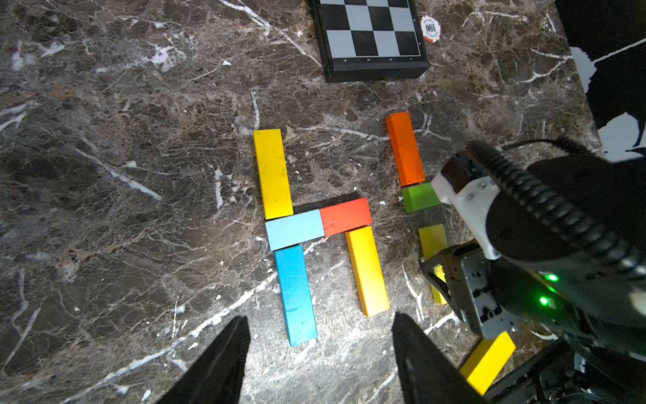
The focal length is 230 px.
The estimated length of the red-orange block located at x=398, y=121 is 9 cm.
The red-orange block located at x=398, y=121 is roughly 3 cm across.
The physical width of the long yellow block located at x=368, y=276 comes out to 3 cm.
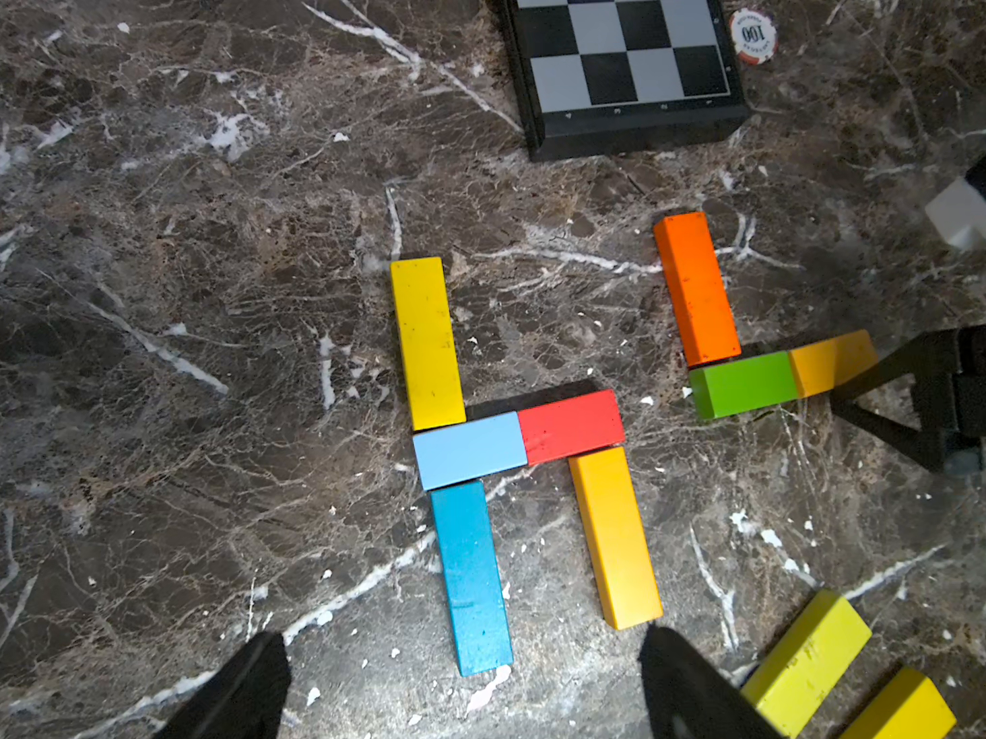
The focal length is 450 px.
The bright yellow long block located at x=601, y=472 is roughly 3 cm across.
